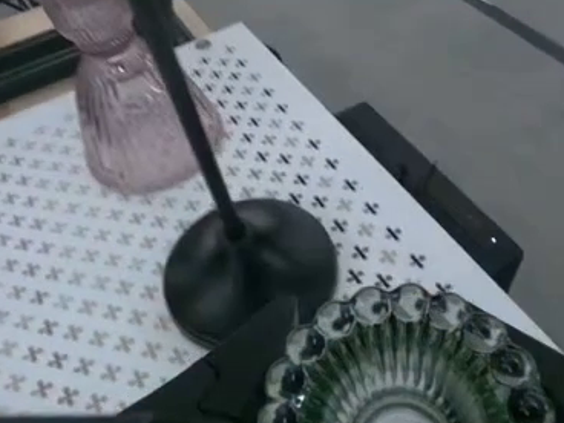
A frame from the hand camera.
Q: The surface at (226, 101) is how far from the camera? I need it in cm. Format: JSON
A: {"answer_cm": 27.4}
Q: what depth is the surface at (154, 52) at
I need it in cm. Format: JSON
A: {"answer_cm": 11.9}
Q: What's the spatial distance between the surface at (140, 327) and the surface at (121, 284)? I need it in cm. Format: JSON
A: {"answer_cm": 2.3}
